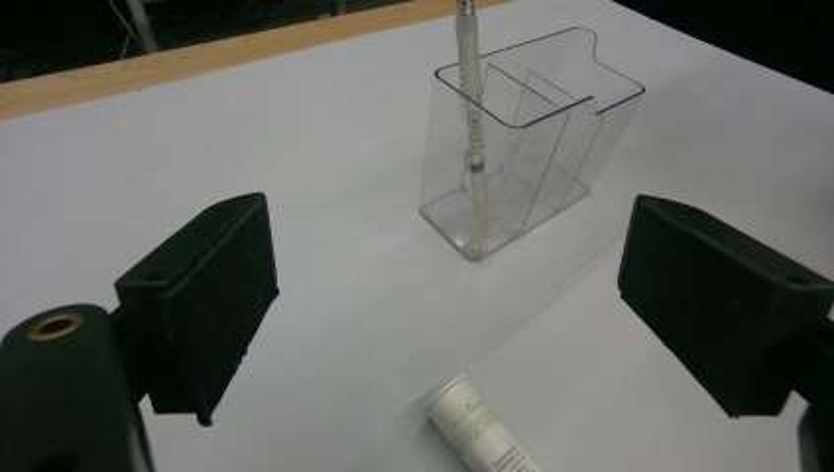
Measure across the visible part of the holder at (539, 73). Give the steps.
Actual size ≈ 14.6 cm
Edges: (422, 189), (611, 69)
Size in pixels = √((611 − 422)² + (189 − 69)²) = 224 px
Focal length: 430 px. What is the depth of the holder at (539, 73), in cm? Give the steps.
Distance = focal length × actual size ÷ size in pixels = 430 × 14.6 ÷ 224 = 28.0 cm
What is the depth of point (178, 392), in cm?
7.0
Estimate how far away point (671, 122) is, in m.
0.401
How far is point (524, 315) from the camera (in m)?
0.249
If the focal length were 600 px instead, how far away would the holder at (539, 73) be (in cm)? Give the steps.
Distance = focal length × actual size ÷ size in pixels = 600 × 14.6 ÷ 224 = 39.1 cm
